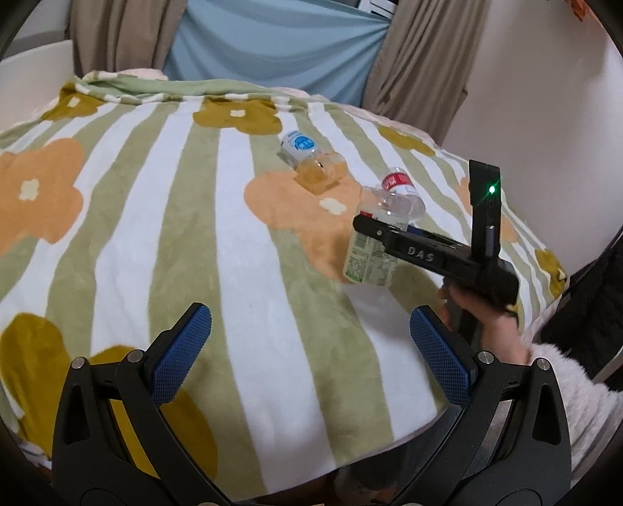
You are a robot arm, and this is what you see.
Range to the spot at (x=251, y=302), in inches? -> 8.6 inches
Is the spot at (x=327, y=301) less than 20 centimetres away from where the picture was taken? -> no
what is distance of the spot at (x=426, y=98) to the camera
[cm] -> 113.2 centimetres
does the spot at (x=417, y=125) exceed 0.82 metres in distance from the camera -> yes
